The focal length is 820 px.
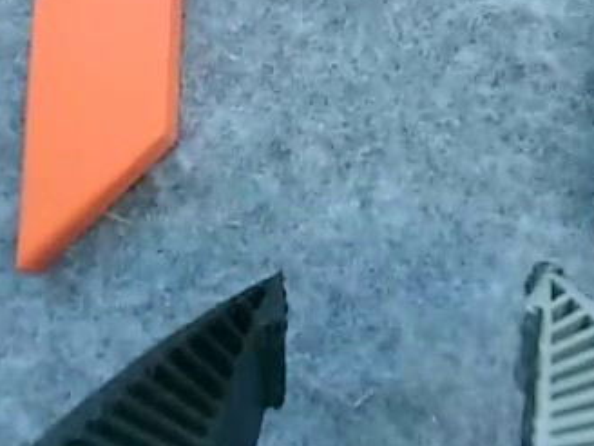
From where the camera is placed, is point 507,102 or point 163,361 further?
point 507,102

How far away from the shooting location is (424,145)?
5.45 inches

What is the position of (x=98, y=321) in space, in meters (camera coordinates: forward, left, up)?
(0.144, 0.034, -0.017)

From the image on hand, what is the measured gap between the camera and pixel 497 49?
0.453 feet

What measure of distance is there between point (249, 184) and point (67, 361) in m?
0.04

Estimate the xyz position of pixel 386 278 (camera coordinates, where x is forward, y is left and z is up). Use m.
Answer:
(0.137, -0.015, -0.009)

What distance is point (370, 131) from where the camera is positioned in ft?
0.46

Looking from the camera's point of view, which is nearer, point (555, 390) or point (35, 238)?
point (555, 390)

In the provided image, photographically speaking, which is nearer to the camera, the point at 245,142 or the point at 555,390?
the point at 555,390

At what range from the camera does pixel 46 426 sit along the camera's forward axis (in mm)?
144

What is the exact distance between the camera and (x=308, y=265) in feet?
0.46

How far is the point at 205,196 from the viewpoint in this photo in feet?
0.47

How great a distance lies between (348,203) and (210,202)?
24 millimetres

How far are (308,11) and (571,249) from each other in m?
0.06

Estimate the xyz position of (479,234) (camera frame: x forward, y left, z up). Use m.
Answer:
(0.136, -0.030, -0.002)

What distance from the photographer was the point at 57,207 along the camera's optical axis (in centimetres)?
13.9

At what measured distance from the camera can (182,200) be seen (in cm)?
14.4

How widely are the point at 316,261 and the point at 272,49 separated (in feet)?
0.13

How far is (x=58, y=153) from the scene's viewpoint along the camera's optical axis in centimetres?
14.0

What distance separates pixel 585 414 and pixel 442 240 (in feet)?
0.16
